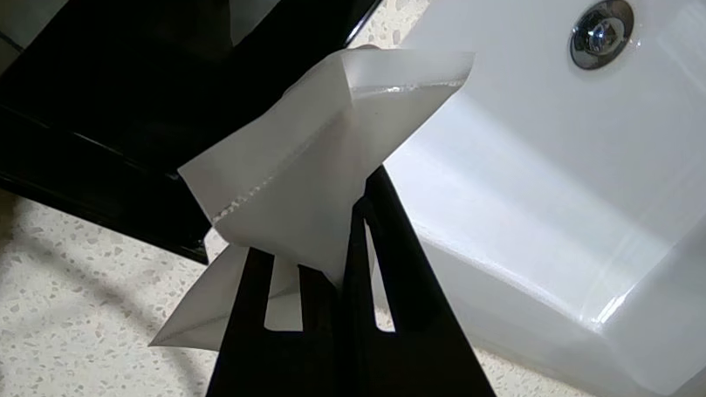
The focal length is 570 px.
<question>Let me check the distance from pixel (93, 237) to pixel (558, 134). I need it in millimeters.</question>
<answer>about 402 millimeters</answer>
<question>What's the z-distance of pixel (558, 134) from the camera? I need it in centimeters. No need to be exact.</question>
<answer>about 51 centimeters</answer>
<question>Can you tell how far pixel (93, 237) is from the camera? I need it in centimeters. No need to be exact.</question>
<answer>about 23 centimeters</answer>
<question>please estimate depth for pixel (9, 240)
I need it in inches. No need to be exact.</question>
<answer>about 8 inches</answer>
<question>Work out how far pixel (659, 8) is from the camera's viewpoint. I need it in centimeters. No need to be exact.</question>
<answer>about 47 centimeters</answer>
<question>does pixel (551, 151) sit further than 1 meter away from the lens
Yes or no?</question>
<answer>no</answer>
